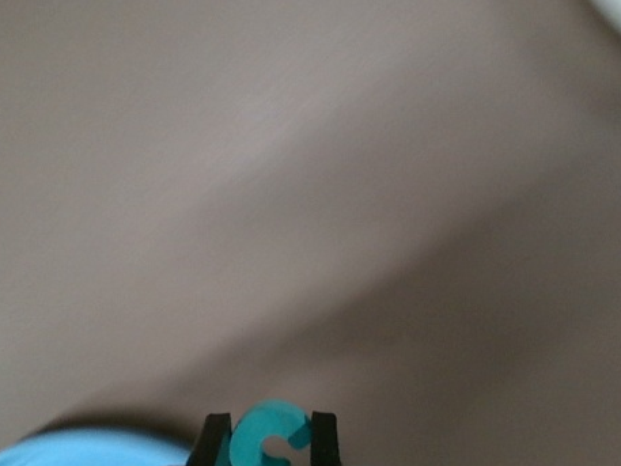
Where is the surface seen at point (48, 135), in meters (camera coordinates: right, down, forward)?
(-0.119, -0.044, 0.236)

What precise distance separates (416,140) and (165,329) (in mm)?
145

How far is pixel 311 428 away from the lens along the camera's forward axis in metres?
0.148

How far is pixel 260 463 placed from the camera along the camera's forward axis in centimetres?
15.1

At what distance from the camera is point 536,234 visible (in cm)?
23.3

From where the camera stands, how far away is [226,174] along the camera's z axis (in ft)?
0.771

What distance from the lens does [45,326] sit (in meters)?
0.253

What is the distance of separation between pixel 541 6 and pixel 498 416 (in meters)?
0.182

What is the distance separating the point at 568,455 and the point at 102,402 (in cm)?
22.8

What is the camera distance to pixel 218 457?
0.452 feet

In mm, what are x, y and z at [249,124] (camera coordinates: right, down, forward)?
(-27, -47, 231)

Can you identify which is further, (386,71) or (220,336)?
(220,336)

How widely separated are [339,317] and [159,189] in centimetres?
10.1

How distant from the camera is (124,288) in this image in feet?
0.809

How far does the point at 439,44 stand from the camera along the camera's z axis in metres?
0.221

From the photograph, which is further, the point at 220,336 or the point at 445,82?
the point at 220,336

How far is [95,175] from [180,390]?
0.360ft

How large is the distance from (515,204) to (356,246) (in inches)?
2.81

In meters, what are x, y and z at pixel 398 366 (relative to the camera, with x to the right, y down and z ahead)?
(0.041, 0.063, 0.246)

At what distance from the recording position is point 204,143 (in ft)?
0.765
